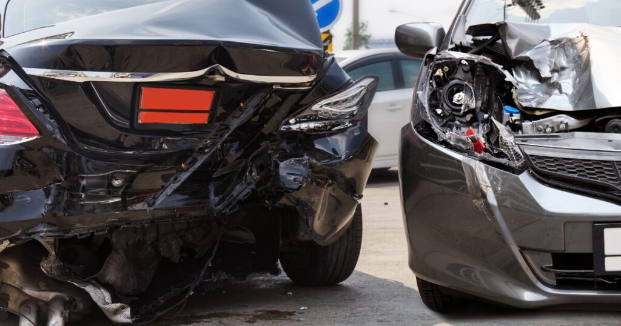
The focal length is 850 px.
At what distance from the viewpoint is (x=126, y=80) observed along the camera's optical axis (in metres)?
2.88

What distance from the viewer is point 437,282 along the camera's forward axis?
3256mm

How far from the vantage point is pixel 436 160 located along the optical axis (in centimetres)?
311

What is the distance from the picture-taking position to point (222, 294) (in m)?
4.28

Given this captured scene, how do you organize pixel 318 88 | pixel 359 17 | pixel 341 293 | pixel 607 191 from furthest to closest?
1. pixel 359 17
2. pixel 341 293
3. pixel 318 88
4. pixel 607 191

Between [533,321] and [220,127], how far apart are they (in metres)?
1.43

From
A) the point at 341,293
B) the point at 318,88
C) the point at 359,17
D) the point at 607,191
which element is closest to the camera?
the point at 607,191

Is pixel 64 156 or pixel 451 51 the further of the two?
pixel 451 51

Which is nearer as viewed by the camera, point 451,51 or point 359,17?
point 451,51

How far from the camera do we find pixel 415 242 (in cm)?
328

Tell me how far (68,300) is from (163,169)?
2.12 ft

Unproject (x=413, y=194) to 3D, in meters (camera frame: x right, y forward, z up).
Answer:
(0.39, 3.23, -0.12)

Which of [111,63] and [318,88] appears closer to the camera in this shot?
[111,63]

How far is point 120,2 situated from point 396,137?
667cm

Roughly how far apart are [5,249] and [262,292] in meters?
1.55

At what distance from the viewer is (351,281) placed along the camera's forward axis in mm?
4504

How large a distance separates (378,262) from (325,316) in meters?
1.27

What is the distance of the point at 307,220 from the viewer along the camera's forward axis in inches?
137

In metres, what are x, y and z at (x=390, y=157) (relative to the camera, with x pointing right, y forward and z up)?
(0.93, 9.93, 0.07)

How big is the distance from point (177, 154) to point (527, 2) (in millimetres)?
1824

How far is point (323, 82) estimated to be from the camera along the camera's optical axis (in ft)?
11.2

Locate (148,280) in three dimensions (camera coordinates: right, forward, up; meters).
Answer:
(-0.67, 3.51, -0.48)

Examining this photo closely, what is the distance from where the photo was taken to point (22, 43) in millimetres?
2885
